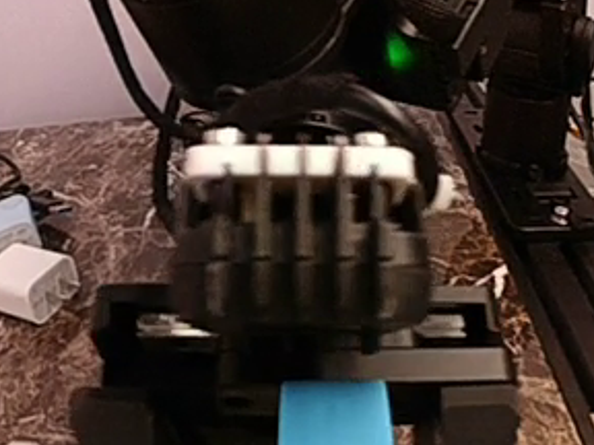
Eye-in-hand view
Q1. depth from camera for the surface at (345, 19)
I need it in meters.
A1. 0.197m

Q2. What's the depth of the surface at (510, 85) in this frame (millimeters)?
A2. 456mm

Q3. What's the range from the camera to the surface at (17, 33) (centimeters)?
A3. 66.9cm

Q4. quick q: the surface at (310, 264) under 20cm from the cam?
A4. yes

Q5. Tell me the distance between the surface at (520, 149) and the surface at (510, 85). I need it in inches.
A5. 1.9in

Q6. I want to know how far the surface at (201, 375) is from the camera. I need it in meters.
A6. 0.157m

